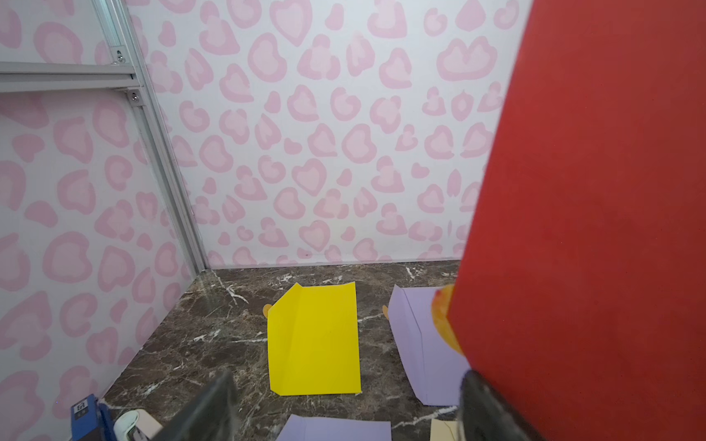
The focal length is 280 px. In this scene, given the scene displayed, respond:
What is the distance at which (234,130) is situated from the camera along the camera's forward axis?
1.782 feet

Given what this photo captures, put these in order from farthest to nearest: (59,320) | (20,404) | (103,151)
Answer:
1. (103,151)
2. (59,320)
3. (20,404)

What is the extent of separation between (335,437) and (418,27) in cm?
58.3

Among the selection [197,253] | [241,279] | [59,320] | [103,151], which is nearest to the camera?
[59,320]

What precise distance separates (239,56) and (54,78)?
0.835 ft

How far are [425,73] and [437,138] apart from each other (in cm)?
11.2

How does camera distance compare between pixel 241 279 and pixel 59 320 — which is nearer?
pixel 59 320

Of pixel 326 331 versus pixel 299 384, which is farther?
pixel 326 331

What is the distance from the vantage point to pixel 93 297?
0.423 metres

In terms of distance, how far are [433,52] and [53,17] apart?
0.573m

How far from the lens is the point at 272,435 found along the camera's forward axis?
0.330 m

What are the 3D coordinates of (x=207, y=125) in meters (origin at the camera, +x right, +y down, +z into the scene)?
(-0.287, -0.174, 0.540)

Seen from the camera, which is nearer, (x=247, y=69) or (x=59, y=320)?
(x=59, y=320)

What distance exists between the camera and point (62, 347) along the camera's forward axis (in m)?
0.376

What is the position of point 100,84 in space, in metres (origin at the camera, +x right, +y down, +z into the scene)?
(-0.390, -0.196, 0.420)

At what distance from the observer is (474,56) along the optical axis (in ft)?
1.617

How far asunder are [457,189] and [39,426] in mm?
743

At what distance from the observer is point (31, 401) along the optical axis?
1.110 ft

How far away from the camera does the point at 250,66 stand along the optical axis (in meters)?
0.501

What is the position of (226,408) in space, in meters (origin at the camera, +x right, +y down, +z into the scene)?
(-0.039, 0.054, 0.083)

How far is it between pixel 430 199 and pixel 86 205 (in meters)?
0.605

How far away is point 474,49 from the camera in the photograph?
0.489 metres

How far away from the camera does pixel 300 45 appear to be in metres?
0.489
